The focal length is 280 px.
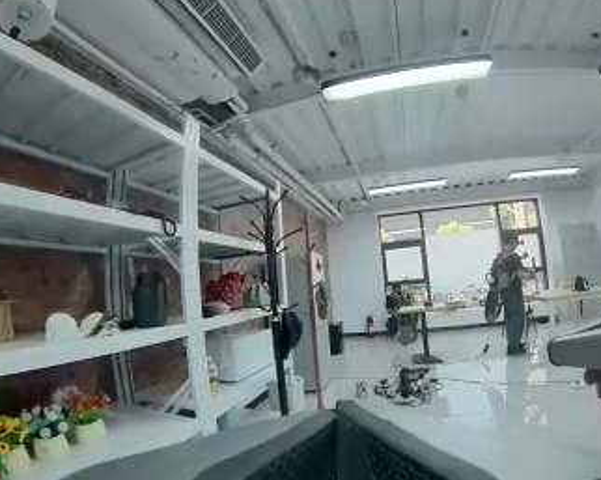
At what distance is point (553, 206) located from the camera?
4418mm

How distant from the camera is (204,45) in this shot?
5.120 feet

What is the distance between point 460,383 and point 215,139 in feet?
10.975

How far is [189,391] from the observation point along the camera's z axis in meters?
1.164

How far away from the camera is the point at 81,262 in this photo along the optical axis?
130.2 cm

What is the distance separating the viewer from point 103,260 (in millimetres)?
1416

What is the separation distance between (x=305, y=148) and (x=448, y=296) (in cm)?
384.0

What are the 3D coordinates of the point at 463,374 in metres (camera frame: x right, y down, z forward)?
(1.812, 1.488, 2.591)

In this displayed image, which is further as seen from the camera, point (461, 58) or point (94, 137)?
point (461, 58)

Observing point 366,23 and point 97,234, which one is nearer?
point 97,234

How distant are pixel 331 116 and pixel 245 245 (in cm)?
183.9

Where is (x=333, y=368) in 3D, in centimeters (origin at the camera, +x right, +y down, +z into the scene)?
(42.3, 174.9, 353.4)

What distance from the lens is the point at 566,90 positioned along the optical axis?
6.724ft

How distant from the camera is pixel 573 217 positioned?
4.196 meters

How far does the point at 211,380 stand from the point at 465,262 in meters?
5.138

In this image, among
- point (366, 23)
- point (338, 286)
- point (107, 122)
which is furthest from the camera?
point (338, 286)

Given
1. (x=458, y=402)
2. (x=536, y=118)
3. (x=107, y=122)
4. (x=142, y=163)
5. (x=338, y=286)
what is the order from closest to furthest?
(x=107, y=122)
(x=142, y=163)
(x=458, y=402)
(x=536, y=118)
(x=338, y=286)

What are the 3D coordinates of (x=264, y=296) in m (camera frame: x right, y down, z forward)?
(-0.250, 0.376, 1.870)

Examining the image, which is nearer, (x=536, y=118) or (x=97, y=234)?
(x=97, y=234)

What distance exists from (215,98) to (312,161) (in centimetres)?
216.0

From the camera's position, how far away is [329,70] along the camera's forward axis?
85.69 inches

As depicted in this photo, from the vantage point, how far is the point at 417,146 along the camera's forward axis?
3563 millimetres

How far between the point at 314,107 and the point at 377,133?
0.955 meters
